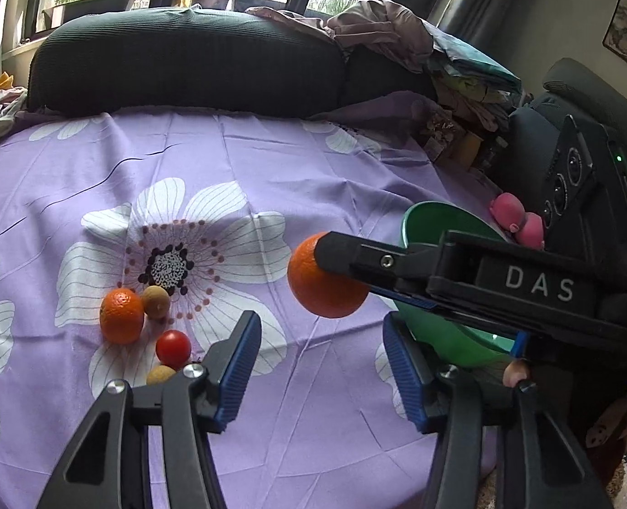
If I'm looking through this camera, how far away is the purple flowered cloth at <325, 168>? 42.5 cm.
